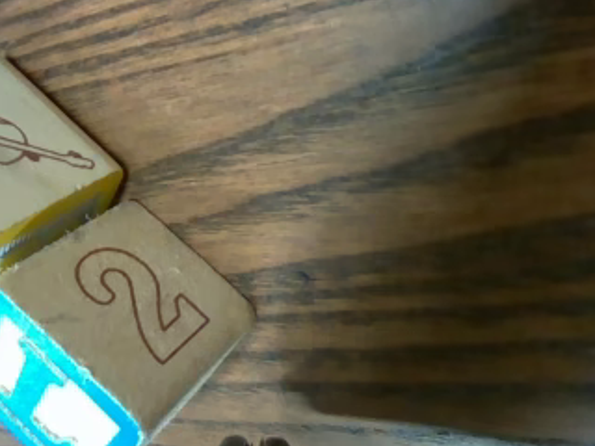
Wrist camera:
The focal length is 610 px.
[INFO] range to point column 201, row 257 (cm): 10.2
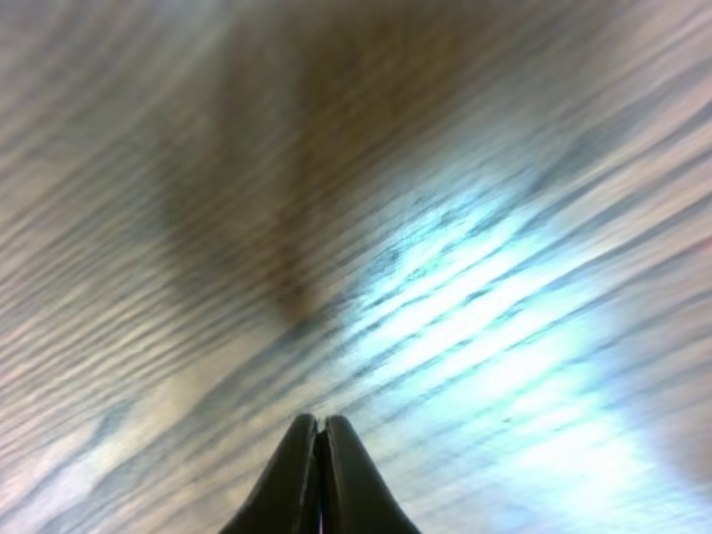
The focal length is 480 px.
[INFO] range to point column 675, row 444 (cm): 13.4
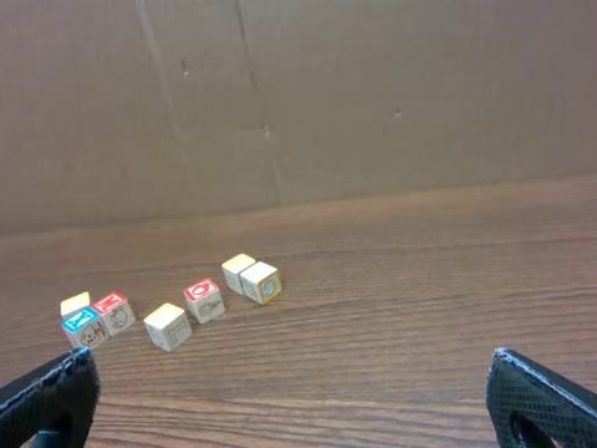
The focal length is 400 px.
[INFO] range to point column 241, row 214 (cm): 66.6
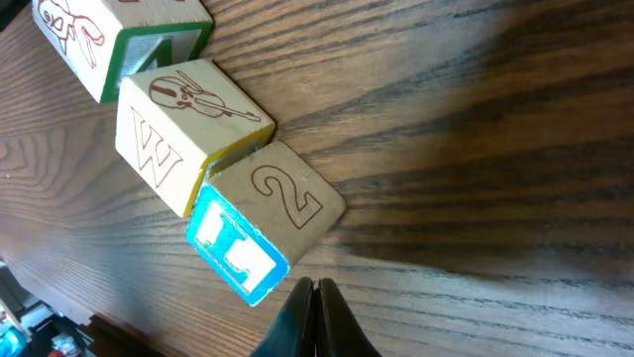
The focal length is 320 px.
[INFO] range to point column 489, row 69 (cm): 6.5
